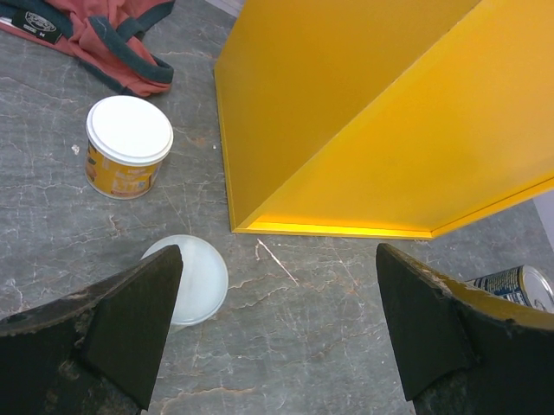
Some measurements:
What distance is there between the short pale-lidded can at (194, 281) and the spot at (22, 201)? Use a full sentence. A straight line from the short pale-lidded can at (194, 281) to the spot at (22, 201) would be 16.4 centimetres long.
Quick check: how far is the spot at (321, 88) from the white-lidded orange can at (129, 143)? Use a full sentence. Measured point to point, the spot at (321, 88) and the white-lidded orange can at (129, 143) are 15.6 centimetres apart.
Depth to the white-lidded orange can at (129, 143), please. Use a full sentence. From where the picture was taken, the white-lidded orange can at (129, 143) is about 26.8 centimetres away.
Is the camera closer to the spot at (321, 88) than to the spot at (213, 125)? Yes.
